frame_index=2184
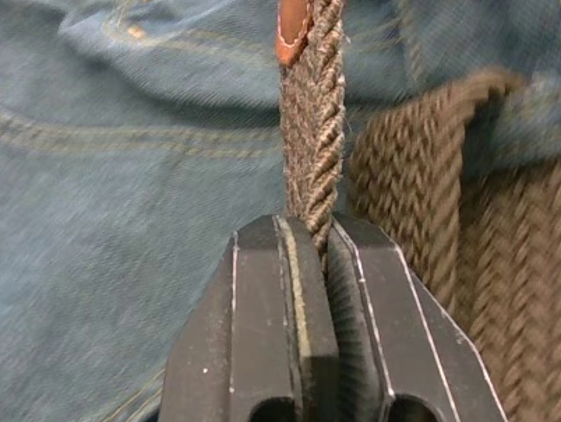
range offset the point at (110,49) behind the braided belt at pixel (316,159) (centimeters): 12.4
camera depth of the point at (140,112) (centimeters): 20.0
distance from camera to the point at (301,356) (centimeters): 6.1
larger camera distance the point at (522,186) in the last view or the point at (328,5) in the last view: point at (522,186) in the last view
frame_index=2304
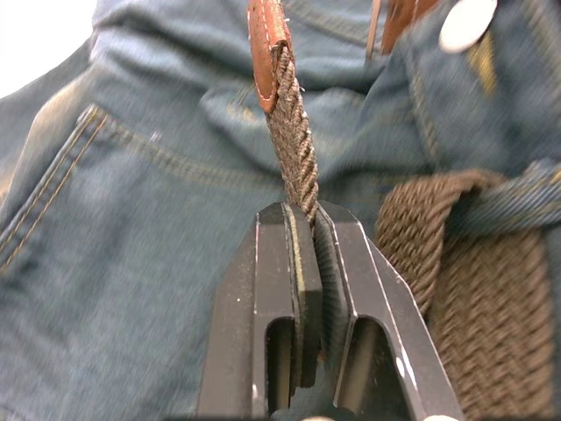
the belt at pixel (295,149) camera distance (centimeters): 8.6
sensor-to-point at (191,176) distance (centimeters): 19.1
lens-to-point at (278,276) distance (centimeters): 6.3
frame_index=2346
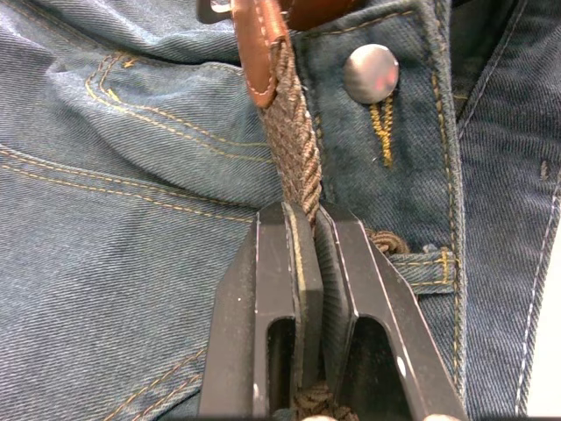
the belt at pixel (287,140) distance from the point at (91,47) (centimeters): 12.6
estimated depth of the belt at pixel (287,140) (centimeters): 8.4
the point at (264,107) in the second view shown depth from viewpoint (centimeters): 10.1
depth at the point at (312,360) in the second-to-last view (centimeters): 6.7
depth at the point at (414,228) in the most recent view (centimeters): 8.9
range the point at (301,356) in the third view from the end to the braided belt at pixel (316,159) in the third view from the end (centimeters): 3.2
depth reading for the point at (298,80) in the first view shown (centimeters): 9.6
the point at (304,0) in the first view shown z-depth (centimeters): 9.0
